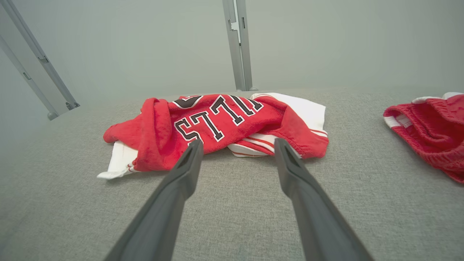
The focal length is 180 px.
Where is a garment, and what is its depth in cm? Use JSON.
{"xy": [240, 122], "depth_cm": 23.2}
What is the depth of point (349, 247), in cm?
5.2
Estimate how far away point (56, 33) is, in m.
0.787
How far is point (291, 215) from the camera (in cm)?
17.5
